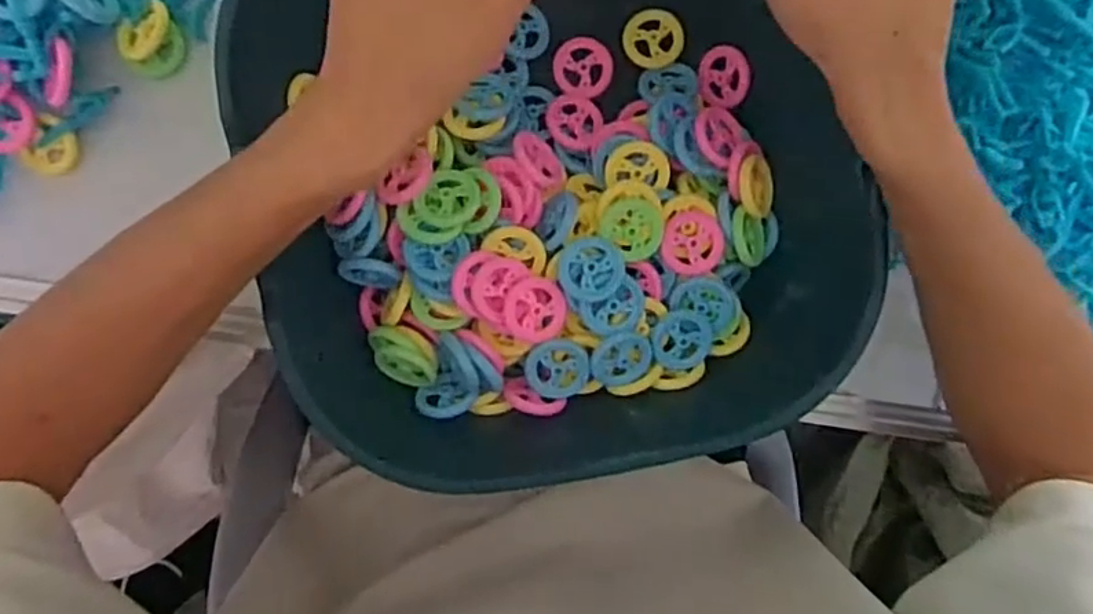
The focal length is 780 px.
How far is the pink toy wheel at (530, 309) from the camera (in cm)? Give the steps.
Edges: (533, 275), (533, 343)
True size ≈ 3.1 cm
Size in the image = 343 - 275 = 68 px
Depth = focal length × true size / size in the image = 780 × 3.1 / 68 = 35.6 cm
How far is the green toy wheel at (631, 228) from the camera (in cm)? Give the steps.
Edges: (597, 229), (663, 228)
True size ≈ 3.1 cm
Size in the image = √((663 - 597)² + (229 - 228)²) = 66 px
Depth = focal length × true size / size in the image = 780 × 3.1 / 66 = 36.6 cm
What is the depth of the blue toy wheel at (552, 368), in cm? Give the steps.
Edges: (523, 368), (590, 368)
True size ≈ 3.1 cm
Size in the image = 590 - 523 = 67 px
Depth = focal length × true size / size in the image = 780 × 3.1 / 67 = 36.1 cm
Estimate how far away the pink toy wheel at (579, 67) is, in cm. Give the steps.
Edges: (584, 37), (584, 97)
True size ≈ 3.0 cm
Size in the image = 97 - 37 = 60 px
Depth = focal length × true size / size in the image = 780 × 3.0 / 60 = 39.0 cm
